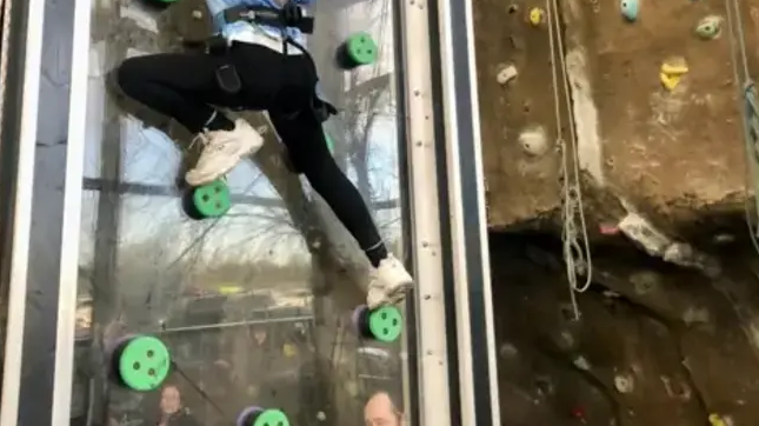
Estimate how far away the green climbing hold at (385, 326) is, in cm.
139.3
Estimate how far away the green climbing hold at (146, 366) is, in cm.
108.5
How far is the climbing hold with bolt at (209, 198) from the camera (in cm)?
128.5
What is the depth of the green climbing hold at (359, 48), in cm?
150.3
